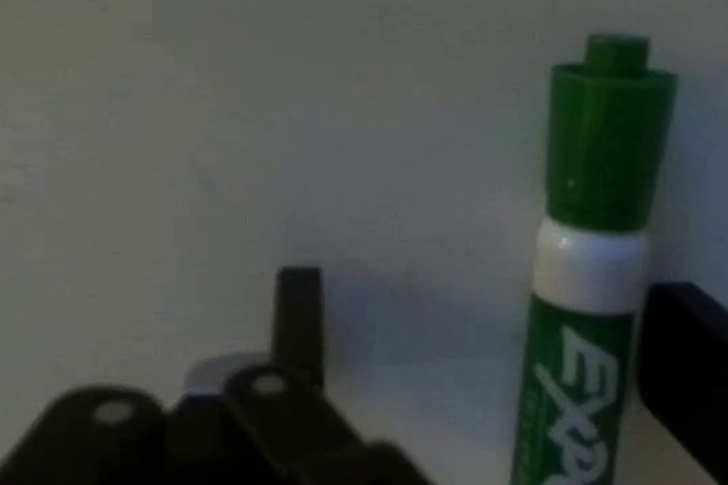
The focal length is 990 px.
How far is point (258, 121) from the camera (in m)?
0.16
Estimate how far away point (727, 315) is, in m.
0.15
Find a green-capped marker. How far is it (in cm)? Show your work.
Position in the image: (588, 278)
Opposite edges: (533, 283), (643, 295)
Span in the image = √((643 − 533)² + (295 − 283)²) = 111 px
True span ≈ 1.6 cm
Depth = focal length × true span / span in the image = 990 × 1.6 / 111 = 14.3 cm
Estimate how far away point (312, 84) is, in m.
0.16
